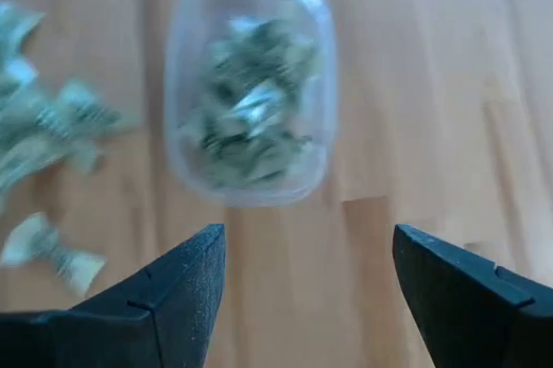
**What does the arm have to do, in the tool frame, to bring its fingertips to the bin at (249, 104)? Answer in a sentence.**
It's 0.029 metres to the left, 0.024 metres up and 0.115 metres forward.

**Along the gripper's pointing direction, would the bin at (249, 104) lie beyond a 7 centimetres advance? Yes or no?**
yes

